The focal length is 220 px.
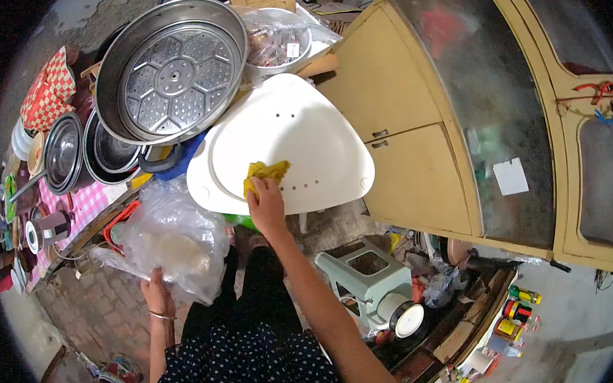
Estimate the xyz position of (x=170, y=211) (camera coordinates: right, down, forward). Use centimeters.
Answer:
(-36.2, 4.5, 49.5)

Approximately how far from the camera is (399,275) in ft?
2.991

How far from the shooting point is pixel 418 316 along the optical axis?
766mm

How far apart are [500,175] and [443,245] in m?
0.684

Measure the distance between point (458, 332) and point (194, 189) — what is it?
4.238ft

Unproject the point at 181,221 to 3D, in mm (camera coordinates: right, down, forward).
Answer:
(-331, 73, 501)

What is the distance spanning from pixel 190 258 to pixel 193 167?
0.201 metres

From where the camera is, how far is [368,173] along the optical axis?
22.59 inches

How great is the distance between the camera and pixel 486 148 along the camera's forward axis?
45.9 centimetres

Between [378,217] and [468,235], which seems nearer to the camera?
[468,235]

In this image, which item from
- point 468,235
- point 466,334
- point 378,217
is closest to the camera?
point 468,235

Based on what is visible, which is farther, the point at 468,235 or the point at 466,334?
the point at 466,334

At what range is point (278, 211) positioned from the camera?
438mm

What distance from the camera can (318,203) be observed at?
569 millimetres

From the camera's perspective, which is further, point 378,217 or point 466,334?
point 378,217

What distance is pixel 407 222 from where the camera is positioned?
3.333ft

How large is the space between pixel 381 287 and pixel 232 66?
0.998m

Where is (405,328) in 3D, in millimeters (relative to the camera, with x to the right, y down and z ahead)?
(431, 603, 749)

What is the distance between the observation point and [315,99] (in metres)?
0.539

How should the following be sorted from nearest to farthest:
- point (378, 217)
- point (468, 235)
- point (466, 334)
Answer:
1. point (468, 235)
2. point (466, 334)
3. point (378, 217)

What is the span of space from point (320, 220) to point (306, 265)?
861 mm

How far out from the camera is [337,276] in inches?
41.73

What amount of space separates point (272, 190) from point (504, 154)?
0.627m
